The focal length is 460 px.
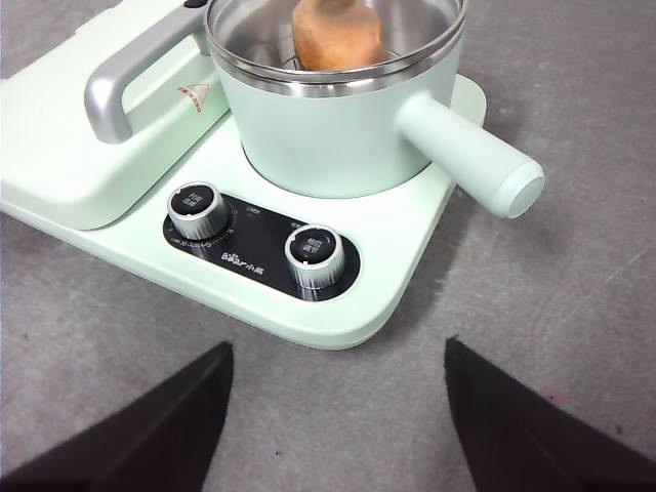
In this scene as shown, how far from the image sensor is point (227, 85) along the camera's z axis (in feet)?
0.93

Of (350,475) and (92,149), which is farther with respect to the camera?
(92,149)

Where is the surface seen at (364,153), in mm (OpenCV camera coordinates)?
(17, -55, 277)

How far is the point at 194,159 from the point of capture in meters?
0.34

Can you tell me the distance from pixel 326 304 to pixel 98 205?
159mm

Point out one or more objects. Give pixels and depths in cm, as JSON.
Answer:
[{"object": "potato", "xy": [337, 35], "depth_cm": 27.8}]

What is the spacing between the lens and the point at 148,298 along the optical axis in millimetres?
336

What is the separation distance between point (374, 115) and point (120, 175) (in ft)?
0.55

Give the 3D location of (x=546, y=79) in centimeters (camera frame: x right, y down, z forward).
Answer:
(20.7, -16.2, 45.6)

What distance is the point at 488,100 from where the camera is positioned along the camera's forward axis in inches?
17.46

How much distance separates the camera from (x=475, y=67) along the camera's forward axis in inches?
18.82

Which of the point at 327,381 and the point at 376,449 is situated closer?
the point at 376,449

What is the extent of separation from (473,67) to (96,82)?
1.167ft

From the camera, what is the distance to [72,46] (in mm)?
393

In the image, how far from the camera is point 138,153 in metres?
0.31

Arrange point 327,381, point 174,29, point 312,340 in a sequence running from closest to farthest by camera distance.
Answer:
point 312,340
point 327,381
point 174,29

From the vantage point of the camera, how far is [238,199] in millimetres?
311

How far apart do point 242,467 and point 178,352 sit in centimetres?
8.9
